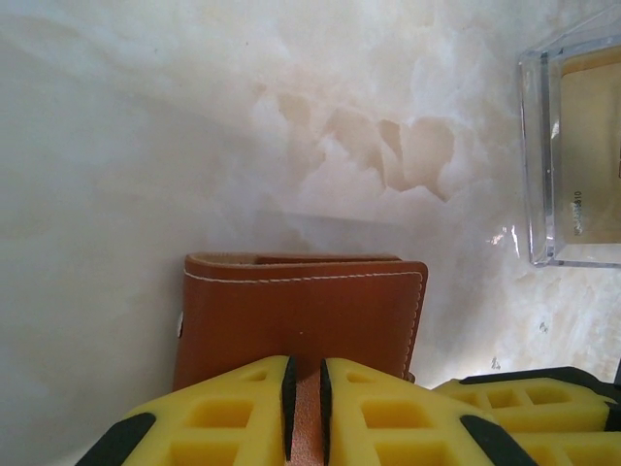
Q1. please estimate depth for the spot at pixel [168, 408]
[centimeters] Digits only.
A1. 6.5

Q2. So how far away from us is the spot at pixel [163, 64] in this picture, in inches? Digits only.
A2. 3.1

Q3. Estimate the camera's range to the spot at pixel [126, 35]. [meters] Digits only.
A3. 0.073

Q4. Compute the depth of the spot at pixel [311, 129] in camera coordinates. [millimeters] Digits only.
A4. 102

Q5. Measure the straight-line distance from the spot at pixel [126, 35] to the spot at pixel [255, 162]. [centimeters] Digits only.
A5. 3.7

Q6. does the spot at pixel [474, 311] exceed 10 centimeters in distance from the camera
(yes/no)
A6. Yes.

